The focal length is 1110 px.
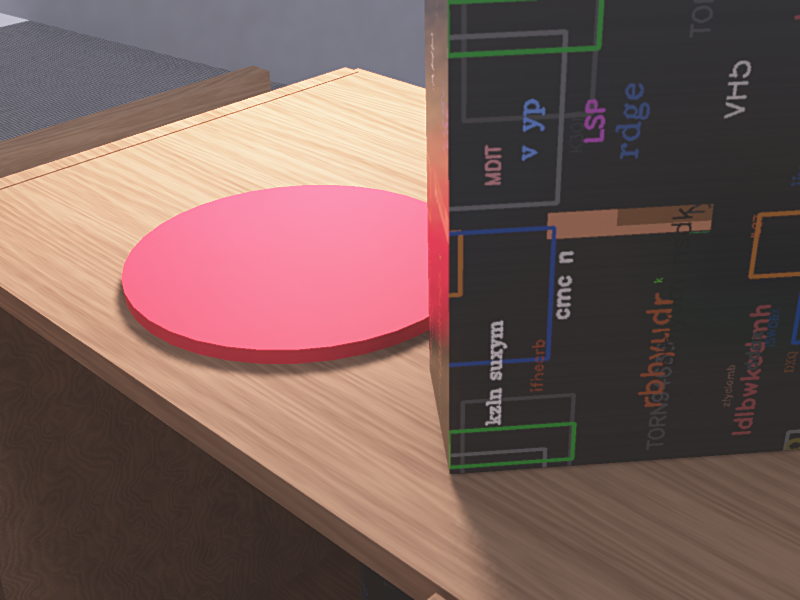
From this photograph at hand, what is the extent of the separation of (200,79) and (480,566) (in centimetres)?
410.0

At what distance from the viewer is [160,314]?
0.279m

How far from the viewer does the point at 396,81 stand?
0.443 meters

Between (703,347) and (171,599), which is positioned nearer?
(703,347)

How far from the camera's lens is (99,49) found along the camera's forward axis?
450.3 cm

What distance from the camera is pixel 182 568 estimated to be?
1.574 feet

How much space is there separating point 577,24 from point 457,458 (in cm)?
8.9

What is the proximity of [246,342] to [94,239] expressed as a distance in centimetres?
8.5

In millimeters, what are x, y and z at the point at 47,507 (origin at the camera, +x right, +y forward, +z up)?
(-132, 416, -78)

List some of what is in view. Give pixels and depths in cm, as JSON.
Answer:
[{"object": "coaster", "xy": [285, 275], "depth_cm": 29.5}]

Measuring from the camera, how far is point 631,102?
19.0 centimetres

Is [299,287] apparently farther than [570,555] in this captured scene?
Yes

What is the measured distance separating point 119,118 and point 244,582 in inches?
14.34

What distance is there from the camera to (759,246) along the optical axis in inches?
8.09

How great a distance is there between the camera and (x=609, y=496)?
0.721ft

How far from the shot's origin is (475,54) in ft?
0.601

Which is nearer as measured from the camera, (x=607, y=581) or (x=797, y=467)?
(x=607, y=581)

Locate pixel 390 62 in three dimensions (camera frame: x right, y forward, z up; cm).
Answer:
(-3.2, 370.7, 79.1)
